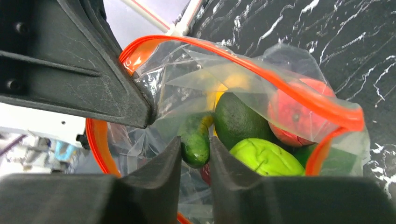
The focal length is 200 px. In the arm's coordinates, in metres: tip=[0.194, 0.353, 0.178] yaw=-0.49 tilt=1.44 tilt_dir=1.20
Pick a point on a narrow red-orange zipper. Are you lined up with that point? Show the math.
Narrow red-orange zipper: pixel (289, 89)
Where the gripper would land if it went straight down: (195, 139)
Gap right in the picture ≈ 0.076 m
Gap up in the picture ≈ -0.005 m, ignoring height (the point only appears above the landing spot because of the viewpoint)
Picture right, in the arm's axes = (cos(yaw), sin(yaw)) = (cos(-0.49), sin(-0.49)) = (0.882, -0.471)
Picture up, in the arm's axes = (-sin(yaw), cos(yaw)) = (0.471, 0.882)
Move = gap right × picture right + gap up × picture up = 0.076 × (0.882, -0.471) + (-0.005) × (0.471, 0.882) = (0.065, -0.040) m
New position = tip + move = (0.194, 0.353) + (0.065, -0.040) = (0.259, 0.313) m
Length of the move = √(0.065² + (-0.040)²) = 0.076 m
Lined up (within 0.02 m)? 0.076 ≥ 0.02, so no
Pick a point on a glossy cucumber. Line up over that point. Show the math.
Glossy cucumber: pixel (196, 151)
Where the gripper would land if it went straight down: (195, 139)
Gap right in the picture ≈ 0.011 m
Gap up in the picture ≈ -0.014 m
Picture right, in the arm's axes = (cos(yaw), sin(yaw)) = (cos(-0.49), sin(-0.49)) = (0.882, -0.471)
Picture up, in the arm's axes = (-sin(yaw), cos(yaw)) = (0.471, 0.882)
Move = gap right × picture right + gap up × picture up = 0.011 × (0.882, -0.471) + (-0.014) × (0.471, 0.882) = (0.003, -0.018) m
New position = tip + move = (0.194, 0.353) + (0.003, -0.018) = (0.197, 0.335) m
Length of the move = √(0.003² + (-0.018)²) = 0.018 m
Lined up before moving (within 0.02 m)? 0.018 < 0.02, so yes
